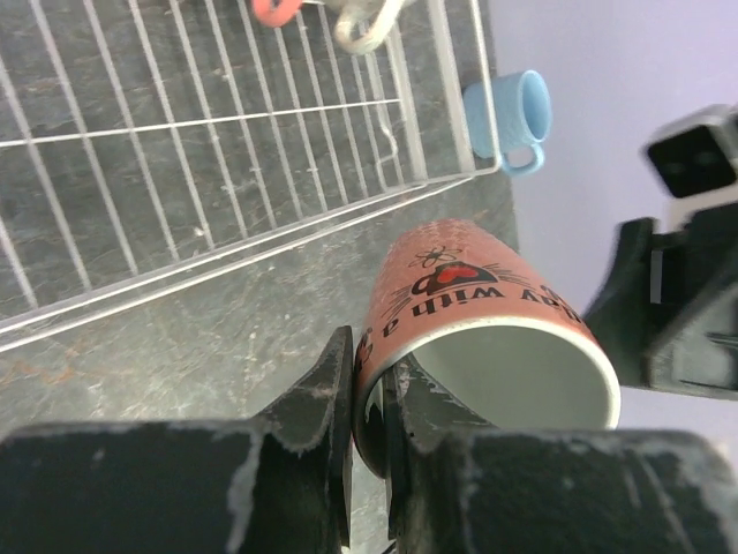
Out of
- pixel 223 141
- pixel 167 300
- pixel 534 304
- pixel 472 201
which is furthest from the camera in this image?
pixel 472 201

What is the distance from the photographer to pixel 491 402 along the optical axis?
0.153 m

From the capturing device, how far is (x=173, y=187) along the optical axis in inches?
12.96

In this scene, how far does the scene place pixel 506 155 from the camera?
0.661 meters

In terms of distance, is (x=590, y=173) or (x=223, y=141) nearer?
(x=223, y=141)

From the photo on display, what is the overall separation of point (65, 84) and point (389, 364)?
0.981 feet

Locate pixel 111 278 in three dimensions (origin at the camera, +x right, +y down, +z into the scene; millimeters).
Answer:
(-177, 2, 298)

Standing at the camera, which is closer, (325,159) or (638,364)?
(638,364)

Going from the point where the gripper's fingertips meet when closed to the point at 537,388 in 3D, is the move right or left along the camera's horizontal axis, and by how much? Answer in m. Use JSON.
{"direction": "right", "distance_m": 0.054}

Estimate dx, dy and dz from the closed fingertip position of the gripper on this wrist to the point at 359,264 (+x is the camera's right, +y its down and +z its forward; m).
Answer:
(-0.015, -0.031, 0.315)

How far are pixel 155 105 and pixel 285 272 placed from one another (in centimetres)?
16.3

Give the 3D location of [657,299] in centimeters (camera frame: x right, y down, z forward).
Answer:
(16.2, 1.3, 25.6)

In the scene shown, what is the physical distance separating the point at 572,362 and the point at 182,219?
0.295 meters

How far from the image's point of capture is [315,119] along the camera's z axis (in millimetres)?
426

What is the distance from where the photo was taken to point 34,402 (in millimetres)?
267

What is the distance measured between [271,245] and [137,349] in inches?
5.28

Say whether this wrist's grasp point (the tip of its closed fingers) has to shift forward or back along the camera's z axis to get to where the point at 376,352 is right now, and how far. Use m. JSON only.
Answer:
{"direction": "back", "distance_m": 0.037}

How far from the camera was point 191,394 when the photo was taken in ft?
1.106

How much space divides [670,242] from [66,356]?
1.219 ft

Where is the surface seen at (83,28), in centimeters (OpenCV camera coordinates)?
(-19.0, -16.1, 28.8)

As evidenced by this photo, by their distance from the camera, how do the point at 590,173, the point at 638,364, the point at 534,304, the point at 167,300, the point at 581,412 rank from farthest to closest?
1. the point at 590,173
2. the point at 167,300
3. the point at 638,364
4. the point at 581,412
5. the point at 534,304

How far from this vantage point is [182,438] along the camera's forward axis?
0.034m

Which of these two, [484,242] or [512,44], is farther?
[512,44]

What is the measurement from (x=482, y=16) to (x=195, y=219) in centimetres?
56.7

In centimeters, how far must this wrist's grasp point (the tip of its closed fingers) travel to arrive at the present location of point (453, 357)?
3.7

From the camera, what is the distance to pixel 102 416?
0.294 meters

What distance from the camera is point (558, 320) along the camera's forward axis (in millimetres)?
102
